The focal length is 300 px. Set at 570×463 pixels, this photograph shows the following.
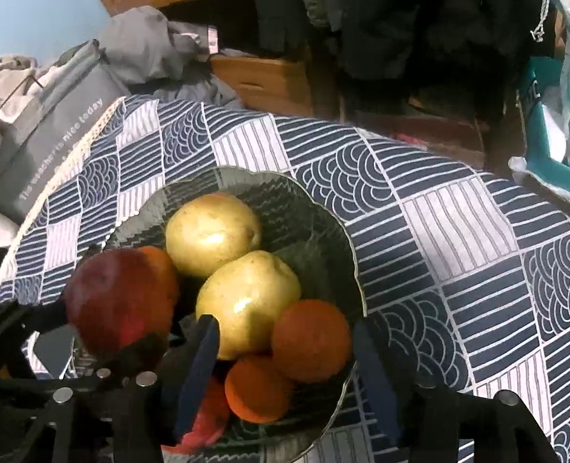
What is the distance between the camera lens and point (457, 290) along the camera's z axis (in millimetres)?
173

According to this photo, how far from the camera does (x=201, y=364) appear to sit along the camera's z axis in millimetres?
90

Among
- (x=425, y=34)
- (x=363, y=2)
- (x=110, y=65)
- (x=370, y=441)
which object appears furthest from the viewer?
(x=110, y=65)

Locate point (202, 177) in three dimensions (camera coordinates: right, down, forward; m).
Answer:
(-0.072, -0.047, 0.250)

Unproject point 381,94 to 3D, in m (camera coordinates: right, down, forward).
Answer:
(0.231, -0.333, 0.638)

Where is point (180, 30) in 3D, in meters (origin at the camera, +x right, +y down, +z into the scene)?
(-0.293, -0.580, 0.666)

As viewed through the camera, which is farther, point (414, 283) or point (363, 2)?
point (363, 2)

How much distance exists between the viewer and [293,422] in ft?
0.546

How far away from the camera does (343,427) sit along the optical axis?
0.153 m

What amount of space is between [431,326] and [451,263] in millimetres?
47

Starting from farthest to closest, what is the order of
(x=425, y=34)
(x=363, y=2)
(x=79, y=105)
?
(x=79, y=105), (x=425, y=34), (x=363, y=2)

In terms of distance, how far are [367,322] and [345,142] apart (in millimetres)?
194

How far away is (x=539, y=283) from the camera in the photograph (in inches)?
6.25

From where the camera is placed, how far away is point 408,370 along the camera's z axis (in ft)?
0.258

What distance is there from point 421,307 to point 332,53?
0.462 meters

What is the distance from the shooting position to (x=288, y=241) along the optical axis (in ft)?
0.791

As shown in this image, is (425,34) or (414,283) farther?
(425,34)

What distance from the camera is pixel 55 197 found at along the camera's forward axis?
0.354 m

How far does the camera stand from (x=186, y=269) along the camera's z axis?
0.215m

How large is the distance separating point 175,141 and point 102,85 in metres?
0.263

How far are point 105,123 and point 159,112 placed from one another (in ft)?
0.453

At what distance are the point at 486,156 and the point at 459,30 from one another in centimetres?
24.6

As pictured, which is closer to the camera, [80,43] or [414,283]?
[414,283]
